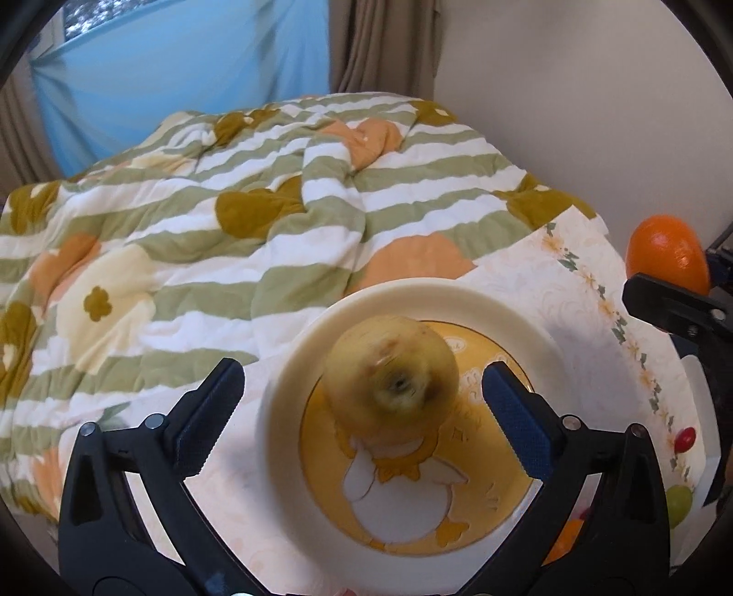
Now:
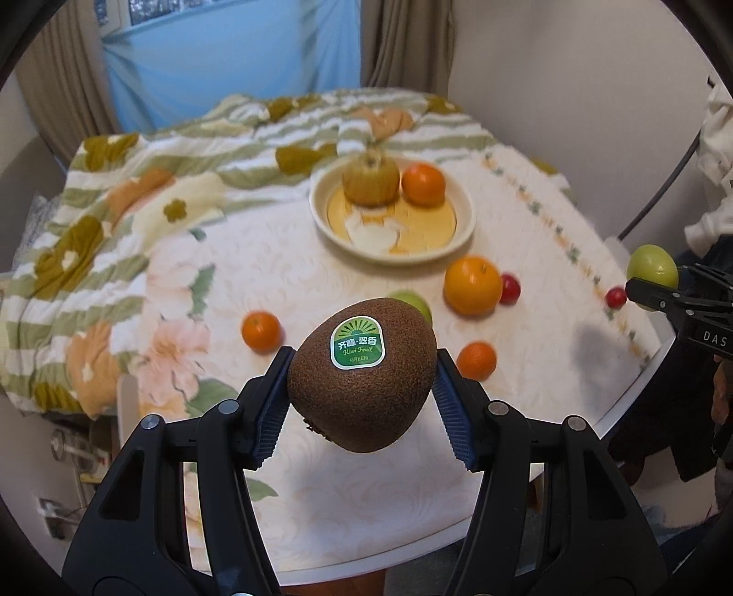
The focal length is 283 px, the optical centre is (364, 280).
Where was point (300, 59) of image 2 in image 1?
[257, 63]
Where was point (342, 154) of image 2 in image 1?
[311, 204]
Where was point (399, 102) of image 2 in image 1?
[379, 109]
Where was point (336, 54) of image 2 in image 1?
[300, 55]
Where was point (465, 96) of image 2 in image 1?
[455, 99]
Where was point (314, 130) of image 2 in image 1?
[272, 157]
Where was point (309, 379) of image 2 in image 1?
moved
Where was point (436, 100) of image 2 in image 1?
[425, 106]
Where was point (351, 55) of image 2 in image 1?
[317, 54]
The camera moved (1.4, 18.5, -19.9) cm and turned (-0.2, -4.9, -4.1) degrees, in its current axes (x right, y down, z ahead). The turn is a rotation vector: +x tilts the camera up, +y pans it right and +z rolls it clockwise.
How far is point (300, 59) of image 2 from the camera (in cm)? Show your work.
In image 1: (257, 63)
Lens distortion: too large to triangulate
Depth: about 109.1 cm
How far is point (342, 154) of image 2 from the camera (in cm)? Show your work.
In image 1: (311, 204)
Lens distortion: too large to triangulate
Depth: about 65.6 cm
